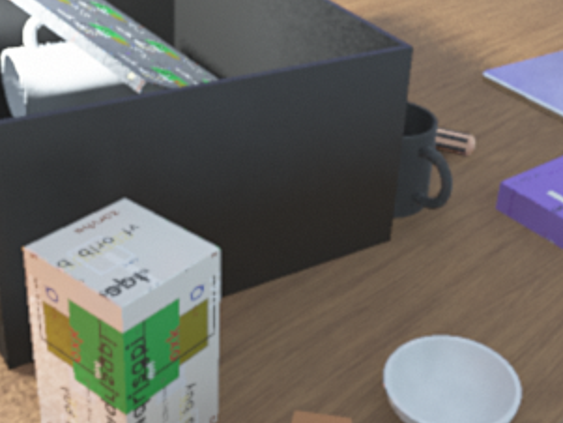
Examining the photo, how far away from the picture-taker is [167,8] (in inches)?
38.03

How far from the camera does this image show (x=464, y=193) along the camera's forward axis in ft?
2.610

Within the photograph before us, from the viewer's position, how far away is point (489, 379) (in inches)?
22.73

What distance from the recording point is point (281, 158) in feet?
2.043

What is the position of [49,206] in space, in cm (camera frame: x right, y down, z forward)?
(-13.6, -0.4, 54.7)

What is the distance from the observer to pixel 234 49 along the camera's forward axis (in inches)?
34.32

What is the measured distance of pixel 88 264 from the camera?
1.556 ft

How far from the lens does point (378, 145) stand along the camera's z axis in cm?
66.7

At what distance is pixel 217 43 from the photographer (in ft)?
2.955

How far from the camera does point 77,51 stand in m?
0.843

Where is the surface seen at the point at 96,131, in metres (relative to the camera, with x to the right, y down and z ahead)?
(-0.108, -0.047, 0.538)
